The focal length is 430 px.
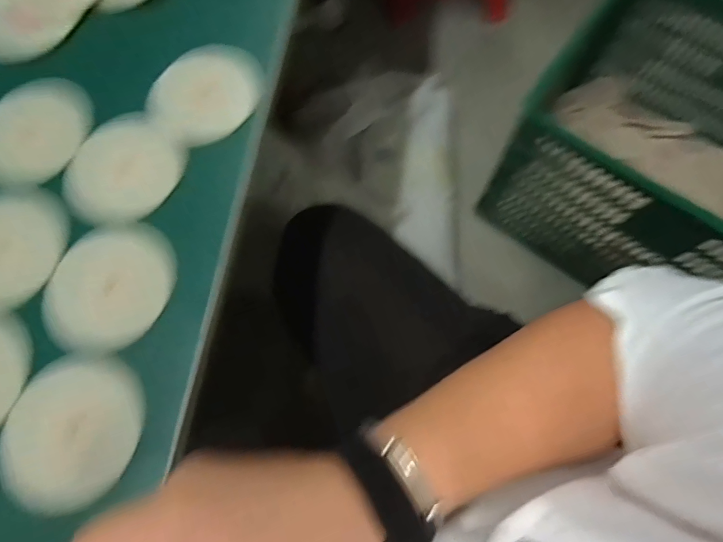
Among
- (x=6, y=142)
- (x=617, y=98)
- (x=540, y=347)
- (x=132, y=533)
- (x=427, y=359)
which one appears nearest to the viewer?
(x=132, y=533)

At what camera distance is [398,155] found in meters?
0.973

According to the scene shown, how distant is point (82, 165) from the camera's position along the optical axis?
344 millimetres

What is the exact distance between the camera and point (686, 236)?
38.35 inches

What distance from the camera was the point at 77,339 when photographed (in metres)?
0.307

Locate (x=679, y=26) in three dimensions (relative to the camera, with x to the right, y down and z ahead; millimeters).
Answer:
(653, -502, 885)

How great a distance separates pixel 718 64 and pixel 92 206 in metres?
1.176

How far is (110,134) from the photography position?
35.3 centimetres

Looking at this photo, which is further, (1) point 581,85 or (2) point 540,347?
(1) point 581,85

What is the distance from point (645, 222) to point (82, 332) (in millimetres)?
1165

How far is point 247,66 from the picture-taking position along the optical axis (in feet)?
1.217

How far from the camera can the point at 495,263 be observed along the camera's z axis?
1044 millimetres

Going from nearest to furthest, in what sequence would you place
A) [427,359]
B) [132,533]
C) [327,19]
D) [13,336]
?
1. [132,533]
2. [13,336]
3. [427,359]
4. [327,19]

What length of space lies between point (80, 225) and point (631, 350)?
14.82 inches

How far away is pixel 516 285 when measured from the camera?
1.039 meters

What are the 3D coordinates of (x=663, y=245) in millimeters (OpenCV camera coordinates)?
(721, -60, 1030)

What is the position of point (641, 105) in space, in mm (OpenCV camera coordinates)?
(684, -404, 1053)

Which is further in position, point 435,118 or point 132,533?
point 435,118

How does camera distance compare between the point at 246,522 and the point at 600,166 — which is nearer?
the point at 246,522

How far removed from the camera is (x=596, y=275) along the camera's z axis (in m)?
0.984

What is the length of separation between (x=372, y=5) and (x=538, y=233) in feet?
2.796

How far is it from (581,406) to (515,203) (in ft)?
2.604

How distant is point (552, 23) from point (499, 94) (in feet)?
0.928
